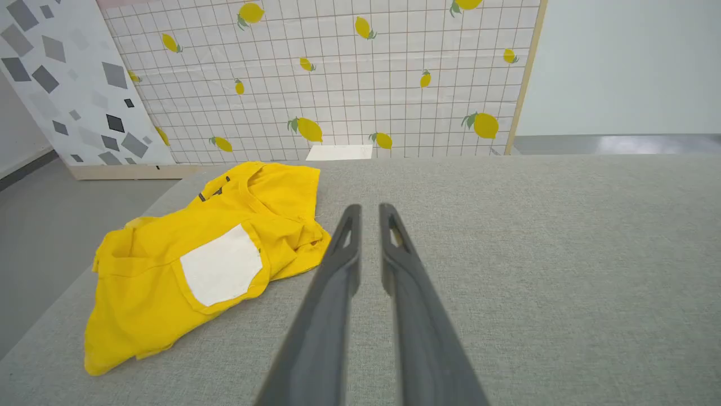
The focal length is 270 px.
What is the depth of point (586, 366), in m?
0.178
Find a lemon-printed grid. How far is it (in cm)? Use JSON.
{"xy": [361, 95], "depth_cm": 86.5}
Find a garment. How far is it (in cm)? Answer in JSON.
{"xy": [191, 261], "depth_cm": 23.0}
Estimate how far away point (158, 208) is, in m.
0.398
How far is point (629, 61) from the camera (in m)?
0.902
